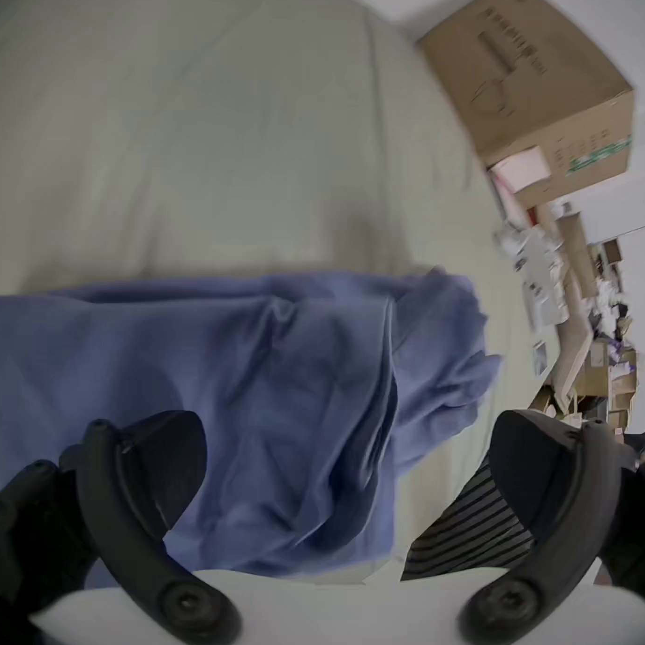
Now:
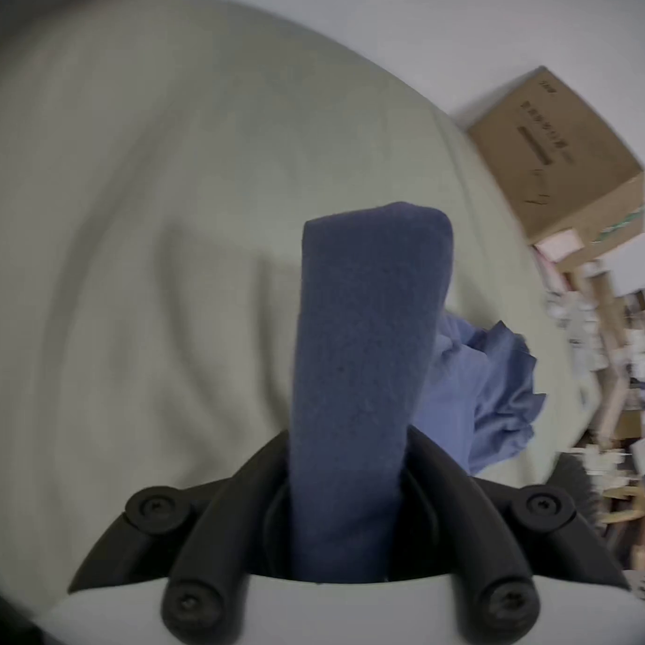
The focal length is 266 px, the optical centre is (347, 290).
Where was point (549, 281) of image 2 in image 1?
[507, 211]
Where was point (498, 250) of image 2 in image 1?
[402, 147]
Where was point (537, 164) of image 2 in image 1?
[497, 73]
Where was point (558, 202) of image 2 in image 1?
[521, 116]
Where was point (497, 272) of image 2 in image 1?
[383, 173]
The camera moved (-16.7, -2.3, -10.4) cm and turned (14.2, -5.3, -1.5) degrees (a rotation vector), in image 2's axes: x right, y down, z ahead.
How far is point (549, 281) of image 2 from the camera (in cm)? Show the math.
In image 1: (507, 211)
Lens distortion: too large to triangulate
Depth ≈ 65.5 cm
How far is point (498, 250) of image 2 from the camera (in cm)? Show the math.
In image 1: (402, 147)
Lens distortion: too large to triangulate
Depth ≈ 41.4 cm
